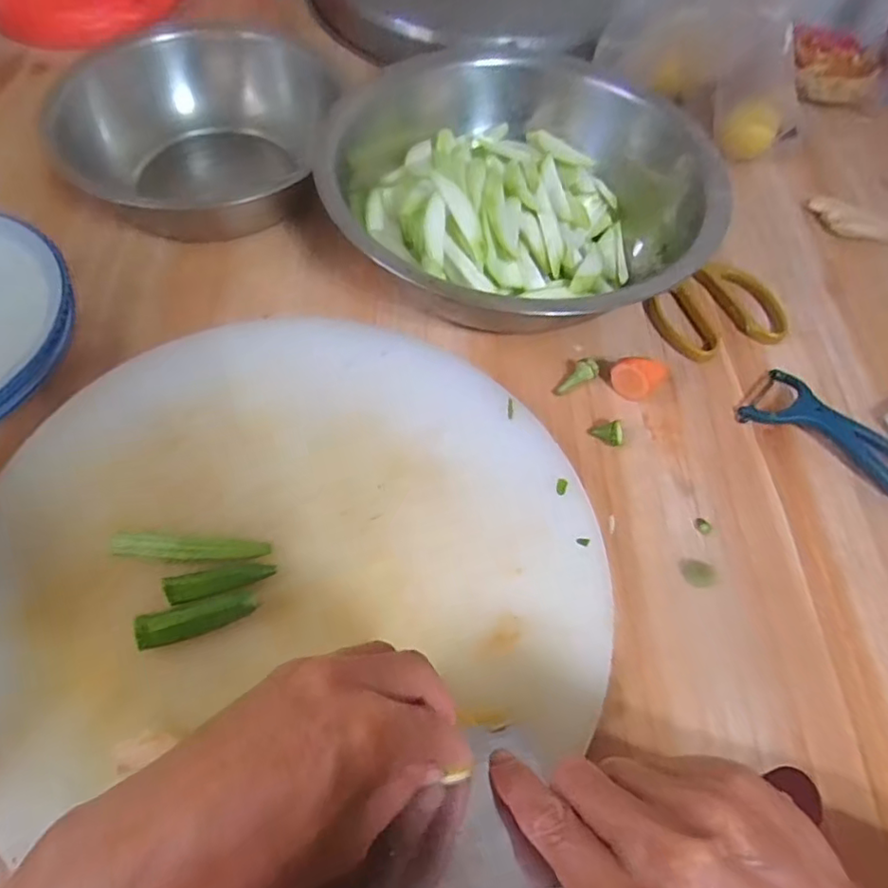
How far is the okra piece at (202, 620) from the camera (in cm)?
35.3
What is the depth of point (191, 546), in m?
0.364
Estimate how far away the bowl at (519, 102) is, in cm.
51.0
